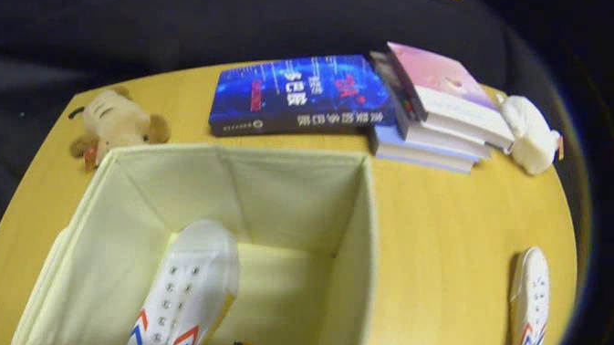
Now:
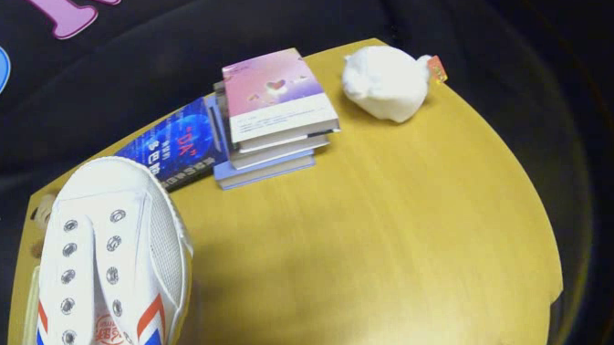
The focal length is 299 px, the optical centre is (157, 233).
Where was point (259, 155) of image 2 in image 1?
[435, 137]
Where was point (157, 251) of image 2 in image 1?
moved
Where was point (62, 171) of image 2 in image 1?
[131, 80]
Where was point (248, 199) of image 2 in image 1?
[404, 178]
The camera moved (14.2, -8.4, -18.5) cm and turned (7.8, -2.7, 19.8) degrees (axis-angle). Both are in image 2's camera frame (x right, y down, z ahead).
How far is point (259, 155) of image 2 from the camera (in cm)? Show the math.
In image 1: (435, 137)
Lens distortion: too large to triangulate
Depth ≈ 42.5 cm
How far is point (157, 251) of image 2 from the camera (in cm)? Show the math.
In image 1: it moved, so can't triangulate
Depth ≈ 14.4 cm
